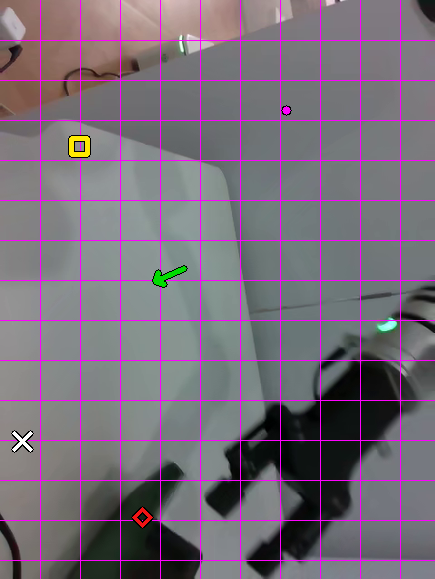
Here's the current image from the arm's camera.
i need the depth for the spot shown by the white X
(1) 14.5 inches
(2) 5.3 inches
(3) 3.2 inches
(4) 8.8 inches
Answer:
1
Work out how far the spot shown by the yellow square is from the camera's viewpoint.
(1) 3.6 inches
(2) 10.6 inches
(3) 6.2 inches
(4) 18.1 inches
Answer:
4
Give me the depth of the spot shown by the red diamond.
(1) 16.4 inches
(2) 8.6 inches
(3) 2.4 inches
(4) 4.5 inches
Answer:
1
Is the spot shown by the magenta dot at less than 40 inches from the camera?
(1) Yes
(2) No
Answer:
1
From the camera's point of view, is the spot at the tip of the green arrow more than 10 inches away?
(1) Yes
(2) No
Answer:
1
